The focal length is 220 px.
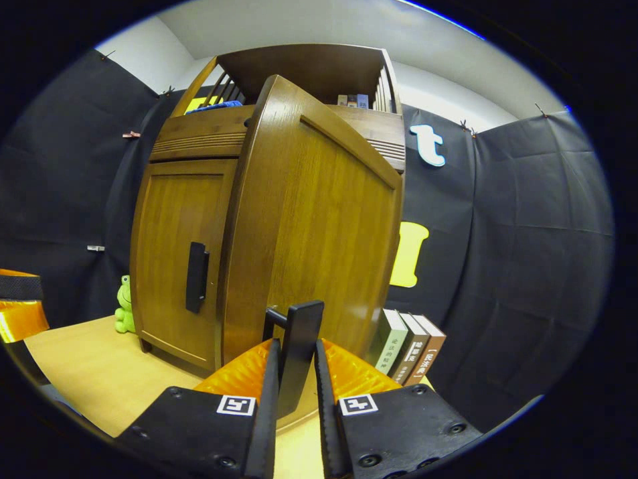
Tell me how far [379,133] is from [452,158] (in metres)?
0.858

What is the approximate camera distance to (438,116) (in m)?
0.926

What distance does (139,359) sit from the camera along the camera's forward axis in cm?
35.6

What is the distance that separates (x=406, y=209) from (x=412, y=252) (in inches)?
8.79

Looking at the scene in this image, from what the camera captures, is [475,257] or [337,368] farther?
[475,257]

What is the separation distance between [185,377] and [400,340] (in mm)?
567

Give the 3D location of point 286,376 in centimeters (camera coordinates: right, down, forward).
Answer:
(-1.7, 9.8, 10.8)

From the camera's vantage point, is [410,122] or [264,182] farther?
[410,122]

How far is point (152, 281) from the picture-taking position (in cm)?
36.8

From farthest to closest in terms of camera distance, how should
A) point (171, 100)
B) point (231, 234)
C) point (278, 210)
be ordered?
point (171, 100), point (278, 210), point (231, 234)

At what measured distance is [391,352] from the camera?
0.443 metres

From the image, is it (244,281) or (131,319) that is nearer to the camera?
(244,281)

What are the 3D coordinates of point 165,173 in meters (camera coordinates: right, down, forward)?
(-0.339, -0.174, 0.367)

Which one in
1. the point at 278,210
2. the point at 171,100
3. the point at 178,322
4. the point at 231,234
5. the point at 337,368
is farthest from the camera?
the point at 171,100

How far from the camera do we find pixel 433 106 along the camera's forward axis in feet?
3.280

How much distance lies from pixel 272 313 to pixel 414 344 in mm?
427

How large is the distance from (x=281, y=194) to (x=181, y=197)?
344 mm

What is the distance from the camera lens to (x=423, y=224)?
0.920 metres

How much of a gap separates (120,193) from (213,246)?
92.0cm

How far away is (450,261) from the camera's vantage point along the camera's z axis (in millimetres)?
917

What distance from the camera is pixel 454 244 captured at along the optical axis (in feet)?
2.989

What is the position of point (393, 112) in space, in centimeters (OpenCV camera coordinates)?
(17.2, -31.0, 37.1)

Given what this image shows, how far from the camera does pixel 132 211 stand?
78.6 centimetres
